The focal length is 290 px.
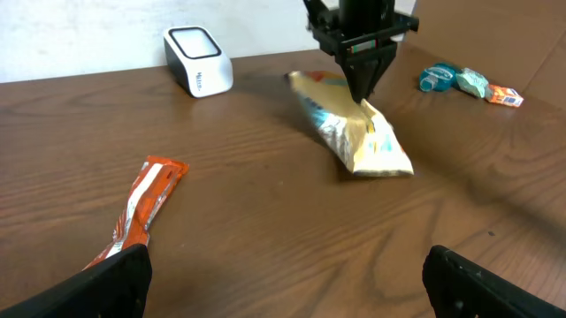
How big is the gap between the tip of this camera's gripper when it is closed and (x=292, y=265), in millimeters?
210

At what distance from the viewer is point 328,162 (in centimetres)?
42.8

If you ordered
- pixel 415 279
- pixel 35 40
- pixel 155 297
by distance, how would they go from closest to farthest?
pixel 155 297, pixel 415 279, pixel 35 40

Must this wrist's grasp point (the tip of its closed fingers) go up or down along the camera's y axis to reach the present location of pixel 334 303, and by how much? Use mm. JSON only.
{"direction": "down", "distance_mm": 101}

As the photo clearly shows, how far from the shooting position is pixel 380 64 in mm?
332

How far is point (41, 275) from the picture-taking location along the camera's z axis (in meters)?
0.248

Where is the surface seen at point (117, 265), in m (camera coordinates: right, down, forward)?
(-0.049, 0.031, 0.083)

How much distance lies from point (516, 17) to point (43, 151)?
1053mm

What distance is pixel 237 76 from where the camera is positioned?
60.8 centimetres

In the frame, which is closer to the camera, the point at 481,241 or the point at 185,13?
the point at 481,241

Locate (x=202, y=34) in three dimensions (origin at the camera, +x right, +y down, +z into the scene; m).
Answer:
(-0.154, -0.235, 0.534)

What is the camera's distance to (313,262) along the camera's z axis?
0.297 m

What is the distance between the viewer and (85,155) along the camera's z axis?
36.6 cm

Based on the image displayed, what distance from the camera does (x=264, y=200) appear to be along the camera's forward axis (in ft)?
1.156

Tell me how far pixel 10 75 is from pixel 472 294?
2.174 ft

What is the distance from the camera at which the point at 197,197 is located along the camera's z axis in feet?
1.118

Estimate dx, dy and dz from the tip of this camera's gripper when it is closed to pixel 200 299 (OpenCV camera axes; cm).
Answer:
(-7.4, 9.0, 15.8)

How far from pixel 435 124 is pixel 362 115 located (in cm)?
27.0

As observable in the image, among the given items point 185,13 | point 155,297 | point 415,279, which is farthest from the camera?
point 185,13

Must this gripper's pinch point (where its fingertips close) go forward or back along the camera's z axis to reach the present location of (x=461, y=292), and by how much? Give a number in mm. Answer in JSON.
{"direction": "back", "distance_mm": 19}

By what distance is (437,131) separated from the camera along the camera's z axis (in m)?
0.553

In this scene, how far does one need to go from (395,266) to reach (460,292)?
25.6cm

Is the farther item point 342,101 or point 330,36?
point 342,101

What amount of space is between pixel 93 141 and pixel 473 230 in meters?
0.517

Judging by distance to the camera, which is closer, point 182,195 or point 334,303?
point 334,303

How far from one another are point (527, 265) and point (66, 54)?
2.465ft

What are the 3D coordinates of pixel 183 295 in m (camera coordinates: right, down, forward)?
(-0.090, 0.121, 0.254)
